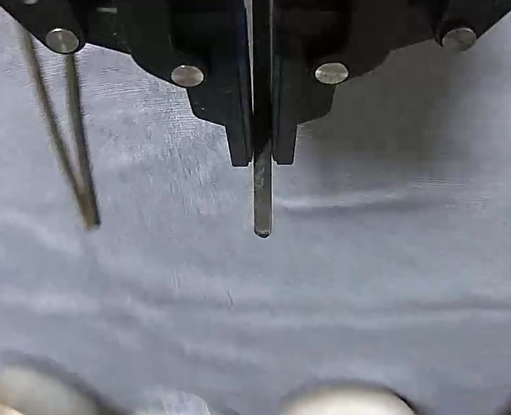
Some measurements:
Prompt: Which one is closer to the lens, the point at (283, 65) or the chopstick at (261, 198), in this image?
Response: The point at (283, 65).

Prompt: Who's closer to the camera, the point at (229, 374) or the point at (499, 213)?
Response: The point at (499, 213).

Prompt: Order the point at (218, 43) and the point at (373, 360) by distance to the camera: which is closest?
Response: The point at (218, 43).

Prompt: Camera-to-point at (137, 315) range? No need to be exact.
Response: Roughly 14 in.

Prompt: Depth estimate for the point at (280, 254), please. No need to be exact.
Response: Roughly 11 in.

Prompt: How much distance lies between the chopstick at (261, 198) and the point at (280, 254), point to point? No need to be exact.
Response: Roughly 6 in.

